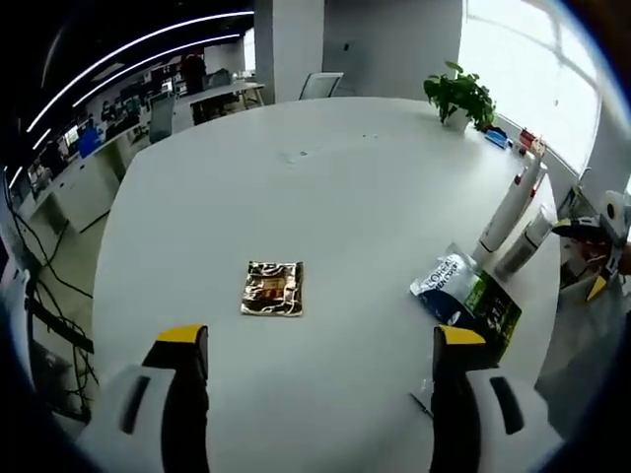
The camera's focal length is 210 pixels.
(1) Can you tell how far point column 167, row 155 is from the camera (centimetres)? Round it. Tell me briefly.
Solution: The depth of point column 167, row 155 is 48 centimetres.
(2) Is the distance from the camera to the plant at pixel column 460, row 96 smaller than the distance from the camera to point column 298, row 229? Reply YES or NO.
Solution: NO.
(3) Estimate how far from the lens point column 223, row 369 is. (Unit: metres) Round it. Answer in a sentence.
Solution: Along the camera's viewing axis, point column 223, row 369 is 0.15 metres out.
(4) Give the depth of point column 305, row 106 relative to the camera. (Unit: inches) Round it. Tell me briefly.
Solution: Point column 305, row 106 is at a depth of 30 inches.
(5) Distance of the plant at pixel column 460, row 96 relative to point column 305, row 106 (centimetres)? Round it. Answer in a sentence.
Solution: A straight line from point column 305, row 106 to the plant at pixel column 460, row 96 would be 69 centimetres long.
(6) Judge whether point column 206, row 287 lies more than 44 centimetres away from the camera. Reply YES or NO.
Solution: NO.
